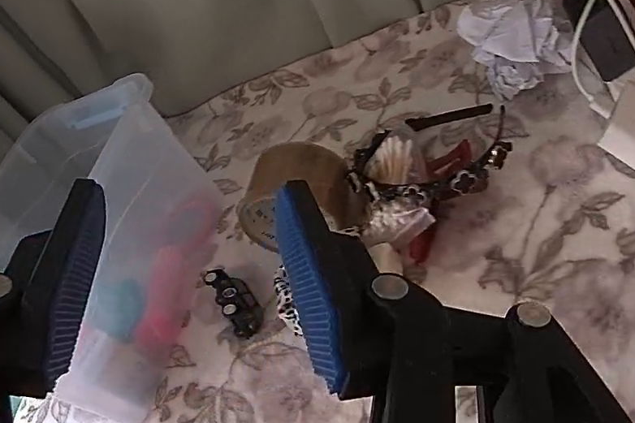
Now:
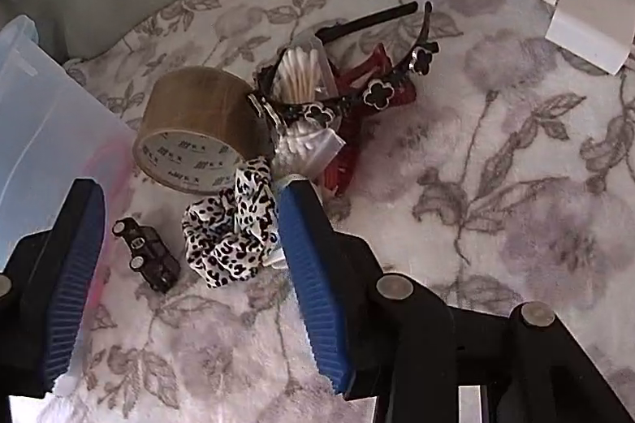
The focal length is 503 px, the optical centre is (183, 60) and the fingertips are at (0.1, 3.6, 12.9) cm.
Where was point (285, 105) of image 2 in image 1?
[383, 185]
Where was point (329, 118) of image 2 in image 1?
[422, 199]
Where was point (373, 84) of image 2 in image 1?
[461, 174]
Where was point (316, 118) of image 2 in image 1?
[410, 198]
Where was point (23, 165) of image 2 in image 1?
[128, 216]
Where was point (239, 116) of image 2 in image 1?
[336, 189]
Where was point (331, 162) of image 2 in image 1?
[417, 236]
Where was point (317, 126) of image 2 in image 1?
[411, 205]
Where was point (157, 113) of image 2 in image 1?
[263, 181]
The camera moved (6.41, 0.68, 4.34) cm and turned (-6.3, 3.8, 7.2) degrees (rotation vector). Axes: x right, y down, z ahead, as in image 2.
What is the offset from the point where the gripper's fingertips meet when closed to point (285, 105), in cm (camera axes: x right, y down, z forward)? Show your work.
In image 1: (383, 185)
Lens distortion: too large to triangulate
Depth ≈ 29.1 cm
Right of the camera = (x - centre x) · depth / focal length = (285 - 183) · 29.1 / 503 = 5.9 cm
Down from the camera = (y - centre y) · depth / focal length = (105 - 60) · 29.1 / 503 = 2.6 cm
From the fingertips = (right, down, depth) - fingertips = (5.9, 2.6, 29.1) - (0.1, 3.6, 12.9) = (5.8, -1.0, 16.2) cm
Is that point where the fingertips would close? no
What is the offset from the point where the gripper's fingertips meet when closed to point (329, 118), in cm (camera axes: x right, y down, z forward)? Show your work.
In image 1: (422, 199)
Lens distortion: too large to triangulate
Depth ≈ 26.4 cm
Right of the camera ≈ 7.9 cm
Down from the camera ≈ 3.2 cm
From the fingertips = (right, down, depth) - fingertips = (7.9, 3.2, 26.4) - (0.1, 3.6, 12.9) = (7.8, -0.4, 13.5) cm
Is that point where the fingertips would close? no
